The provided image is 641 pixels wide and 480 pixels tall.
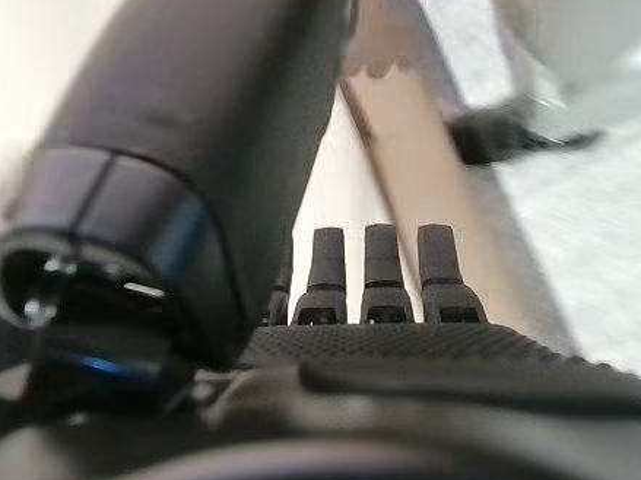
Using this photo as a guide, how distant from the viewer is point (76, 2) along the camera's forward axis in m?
0.311

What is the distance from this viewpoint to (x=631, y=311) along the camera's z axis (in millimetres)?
604

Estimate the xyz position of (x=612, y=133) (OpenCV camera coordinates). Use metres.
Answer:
(0.385, -0.142, 0.583)

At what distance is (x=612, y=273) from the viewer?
605 mm

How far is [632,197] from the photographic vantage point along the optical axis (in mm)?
585

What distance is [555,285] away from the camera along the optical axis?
632 millimetres

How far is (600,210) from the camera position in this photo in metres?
0.599

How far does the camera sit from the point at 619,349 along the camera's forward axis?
615mm

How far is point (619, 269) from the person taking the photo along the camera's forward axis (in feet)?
1.973

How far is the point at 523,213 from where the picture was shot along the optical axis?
0.634 meters

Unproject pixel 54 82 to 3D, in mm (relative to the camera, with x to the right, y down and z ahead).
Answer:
(-183, -109, 296)

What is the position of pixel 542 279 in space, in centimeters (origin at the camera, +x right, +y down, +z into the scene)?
(31.5, 5.5, 63.6)
